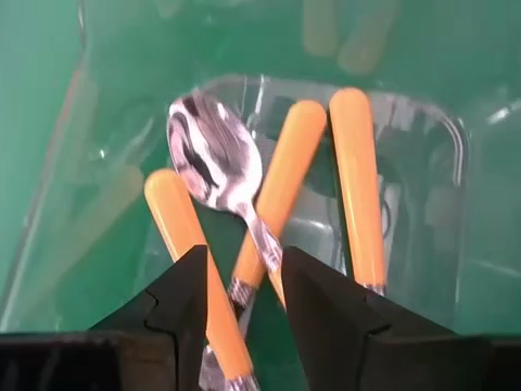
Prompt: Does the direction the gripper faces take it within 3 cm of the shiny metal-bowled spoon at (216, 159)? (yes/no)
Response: Yes

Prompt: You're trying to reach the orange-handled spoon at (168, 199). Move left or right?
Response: Easy: left.

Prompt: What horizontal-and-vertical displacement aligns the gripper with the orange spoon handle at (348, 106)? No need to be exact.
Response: Translate 6 cm right and 4 cm up.

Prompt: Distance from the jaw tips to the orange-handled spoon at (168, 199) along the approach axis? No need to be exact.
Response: Approx. 6 cm.

